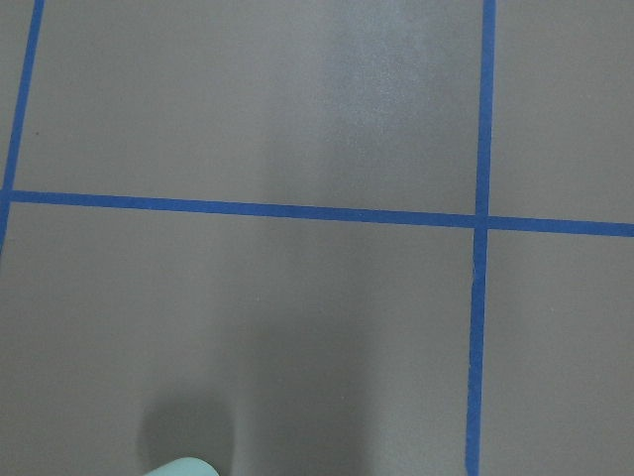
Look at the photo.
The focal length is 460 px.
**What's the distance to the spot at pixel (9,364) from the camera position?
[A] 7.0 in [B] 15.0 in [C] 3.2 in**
[B]

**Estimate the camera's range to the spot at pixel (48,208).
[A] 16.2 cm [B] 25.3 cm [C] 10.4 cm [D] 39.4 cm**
[D]

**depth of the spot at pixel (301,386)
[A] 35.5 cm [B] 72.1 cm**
[A]

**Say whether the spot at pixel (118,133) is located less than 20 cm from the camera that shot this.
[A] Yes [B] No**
[B]

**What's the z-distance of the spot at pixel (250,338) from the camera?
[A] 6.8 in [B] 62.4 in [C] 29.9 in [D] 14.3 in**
[D]

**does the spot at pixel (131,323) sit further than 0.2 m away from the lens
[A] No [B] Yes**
[B]

